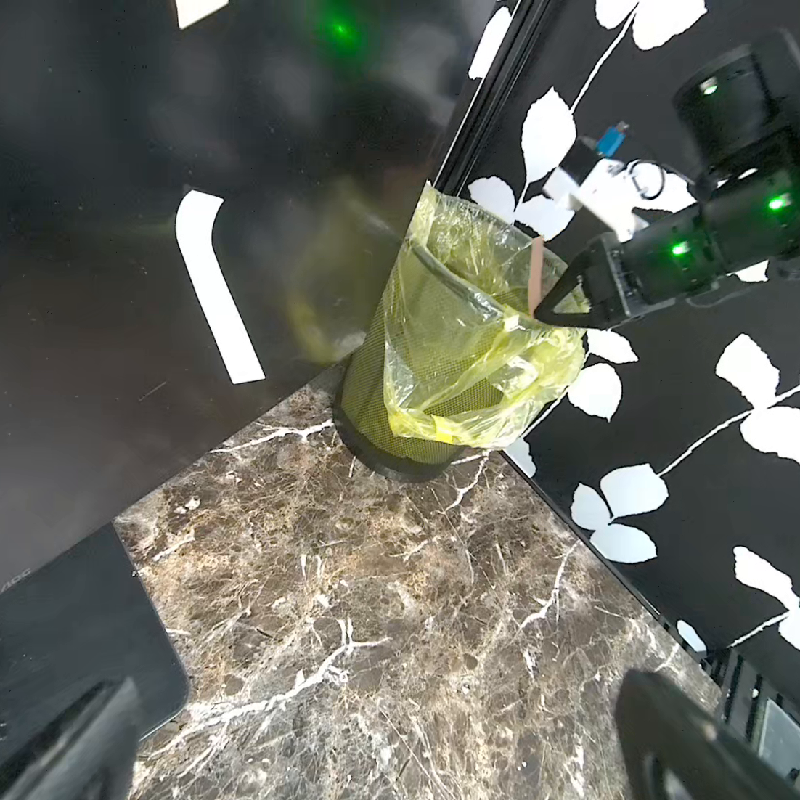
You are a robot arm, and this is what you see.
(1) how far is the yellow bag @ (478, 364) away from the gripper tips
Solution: ~15.8 in
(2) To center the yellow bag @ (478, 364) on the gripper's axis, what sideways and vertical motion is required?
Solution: right by 4.1 in and down by 3.0 in
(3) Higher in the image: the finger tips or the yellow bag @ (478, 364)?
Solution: the yellow bag @ (478, 364)
